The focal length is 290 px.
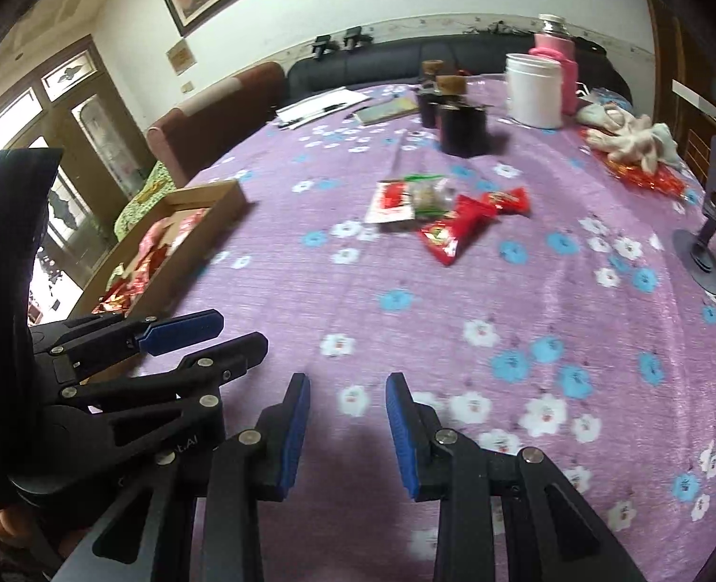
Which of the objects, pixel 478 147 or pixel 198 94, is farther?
pixel 198 94

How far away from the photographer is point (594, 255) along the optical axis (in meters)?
0.17

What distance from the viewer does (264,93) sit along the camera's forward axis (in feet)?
4.68

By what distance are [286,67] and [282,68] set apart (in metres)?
0.03

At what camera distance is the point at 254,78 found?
4.378ft

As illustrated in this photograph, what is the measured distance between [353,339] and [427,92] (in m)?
0.36

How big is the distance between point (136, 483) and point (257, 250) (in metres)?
0.24

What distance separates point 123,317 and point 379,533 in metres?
0.18

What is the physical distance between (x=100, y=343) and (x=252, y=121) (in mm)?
1737

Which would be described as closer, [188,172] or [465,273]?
[465,273]

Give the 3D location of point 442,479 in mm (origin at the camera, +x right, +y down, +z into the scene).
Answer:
(23, 50, 63)

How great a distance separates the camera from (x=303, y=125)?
20.72 inches

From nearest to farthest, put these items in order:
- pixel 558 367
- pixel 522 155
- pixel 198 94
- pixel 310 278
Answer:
pixel 558 367 < pixel 310 278 < pixel 522 155 < pixel 198 94

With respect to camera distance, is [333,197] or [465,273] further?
[333,197]

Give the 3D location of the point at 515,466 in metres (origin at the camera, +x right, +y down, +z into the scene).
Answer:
(0.047, 0.051, 0.065)

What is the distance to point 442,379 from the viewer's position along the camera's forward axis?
0.15 m

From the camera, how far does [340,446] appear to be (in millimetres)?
138

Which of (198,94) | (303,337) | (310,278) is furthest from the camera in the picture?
(198,94)

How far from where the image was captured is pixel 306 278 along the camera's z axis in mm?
226

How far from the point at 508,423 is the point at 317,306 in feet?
0.48

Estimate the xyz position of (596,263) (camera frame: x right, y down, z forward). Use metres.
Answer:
(0.179, -0.023, 0.164)

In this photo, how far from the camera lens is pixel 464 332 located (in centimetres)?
16.4

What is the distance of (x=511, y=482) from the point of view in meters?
0.06
